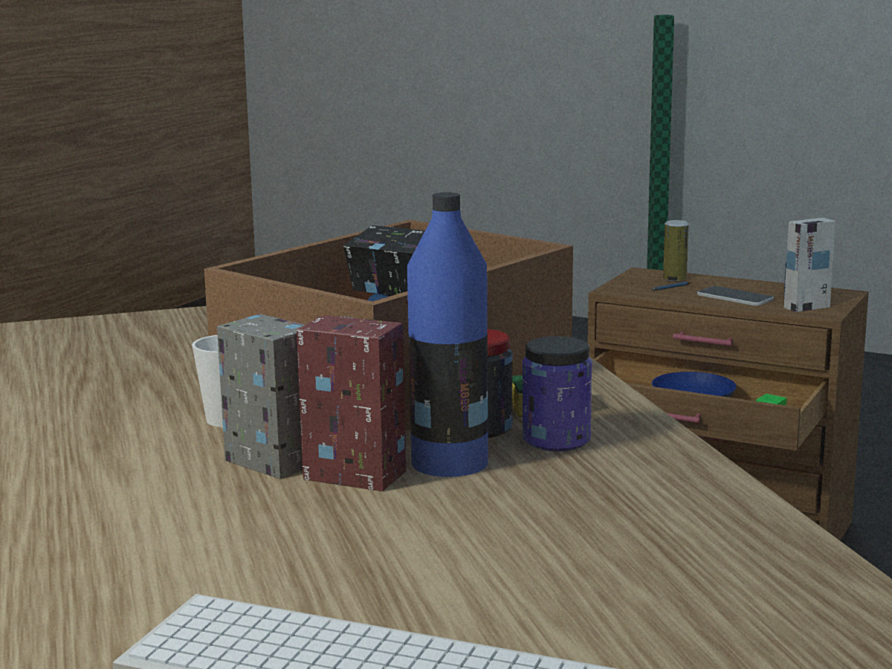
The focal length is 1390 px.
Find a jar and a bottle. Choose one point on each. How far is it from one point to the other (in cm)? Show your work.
Jar: at (557, 393), depth ≈ 160.2 cm
Bottle: at (447, 346), depth ≈ 151.3 cm
Offset across the image ≈ 13.7 cm
Depth offset = 160.2 − 151.3 = 8.9 cm
Distance = √(offset across the image² + depth offset²) = √(13.7² + 8.9²) = 16.3 cm
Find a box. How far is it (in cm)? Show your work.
Position in the image: (351, 401)
Edges: (349, 317), (353, 486)
Size in pixels = √((353 − 349)² + (486 − 317)²) = 169 px
Physical size ≈ 18.5 cm
Distance from the camera = focal length × physical size / size in pixels = 1390 × 18.5 / 169 = 152.2 cm
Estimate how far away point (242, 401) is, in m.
1.567
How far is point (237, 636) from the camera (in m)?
1.174
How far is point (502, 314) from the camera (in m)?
1.810
